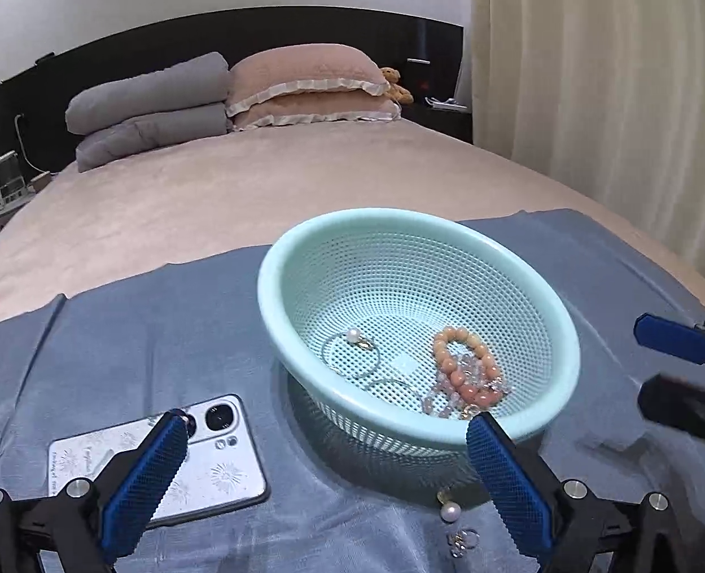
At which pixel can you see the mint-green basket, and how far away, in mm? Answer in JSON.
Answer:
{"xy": [540, 312], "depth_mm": 227}

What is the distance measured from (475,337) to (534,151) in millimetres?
1411

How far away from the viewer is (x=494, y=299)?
270 mm

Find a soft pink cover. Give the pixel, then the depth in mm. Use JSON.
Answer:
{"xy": [270, 188], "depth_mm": 571}

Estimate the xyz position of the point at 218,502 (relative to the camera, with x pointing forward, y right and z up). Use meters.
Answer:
(0.158, -0.075, -0.122)

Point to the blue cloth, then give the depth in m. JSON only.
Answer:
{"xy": [157, 335], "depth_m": 0.269}

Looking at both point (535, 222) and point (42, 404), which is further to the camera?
point (535, 222)

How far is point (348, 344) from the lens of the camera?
0.261 meters

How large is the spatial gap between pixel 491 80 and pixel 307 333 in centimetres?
164.7

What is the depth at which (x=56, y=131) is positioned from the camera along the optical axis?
42.02 inches

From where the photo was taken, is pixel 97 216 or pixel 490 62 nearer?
pixel 97 216

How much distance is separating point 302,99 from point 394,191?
0.904 meters

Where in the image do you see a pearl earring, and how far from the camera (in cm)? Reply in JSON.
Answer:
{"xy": [450, 511], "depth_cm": 16.0}

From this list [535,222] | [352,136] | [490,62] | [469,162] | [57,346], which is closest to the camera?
[57,346]

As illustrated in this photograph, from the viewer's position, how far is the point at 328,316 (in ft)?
0.891

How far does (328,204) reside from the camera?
509 millimetres

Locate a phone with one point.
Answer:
(191, 459)

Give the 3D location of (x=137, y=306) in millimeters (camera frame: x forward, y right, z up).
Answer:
(298, -213, -17)

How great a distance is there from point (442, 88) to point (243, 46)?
1093 mm

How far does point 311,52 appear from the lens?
118.2cm

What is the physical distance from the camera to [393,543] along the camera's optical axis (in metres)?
0.148

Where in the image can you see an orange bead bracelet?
[464,366]

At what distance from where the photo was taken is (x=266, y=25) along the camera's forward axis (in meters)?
1.257
